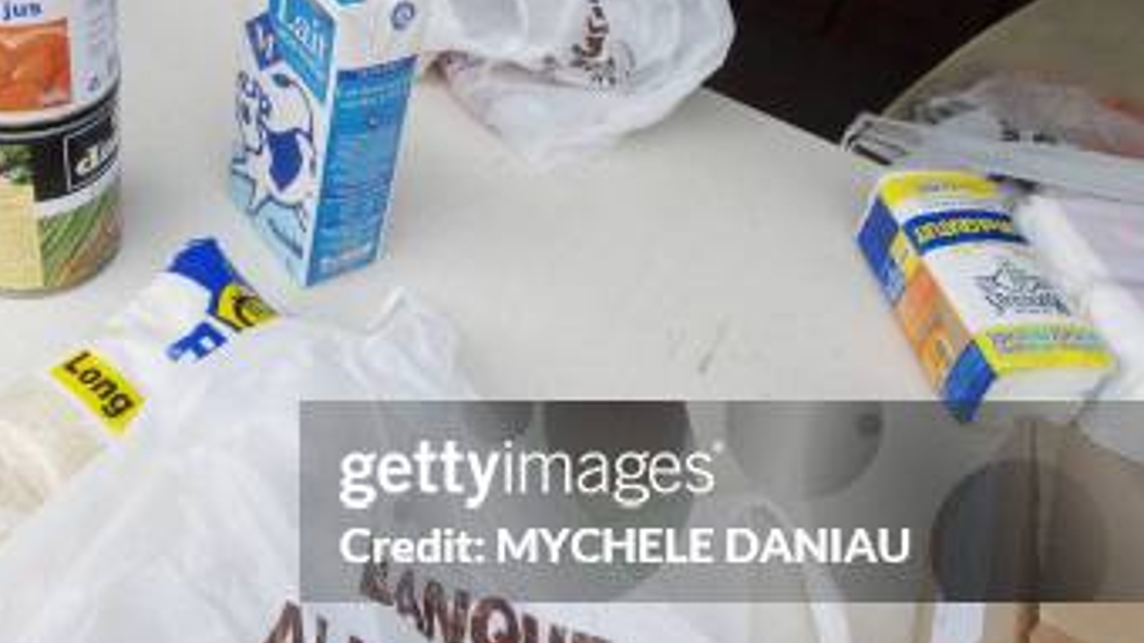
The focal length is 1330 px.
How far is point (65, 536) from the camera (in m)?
0.50
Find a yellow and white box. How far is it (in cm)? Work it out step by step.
Position in the image: (977, 294)
Endpoints: (879, 180), (1071, 402)
Size in the image = sqrt((1071 - 879)^2 + (402 - 180)^2) = 294 px
True size ≈ 16.2 cm
Depth = focal length * true size / size in the image = 1330 * 16.2 / 294 = 73.3 cm
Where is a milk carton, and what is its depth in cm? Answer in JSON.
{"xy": [321, 89], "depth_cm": 65.1}
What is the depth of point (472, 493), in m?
0.58
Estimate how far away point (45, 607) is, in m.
0.48
